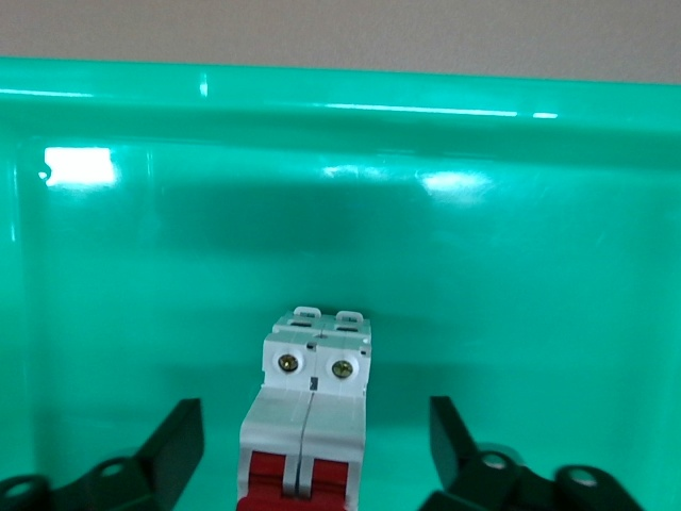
[request] Find the breaker. Give the pixel, then the depth in inches.
[reply] <309, 426>, 4.7 inches
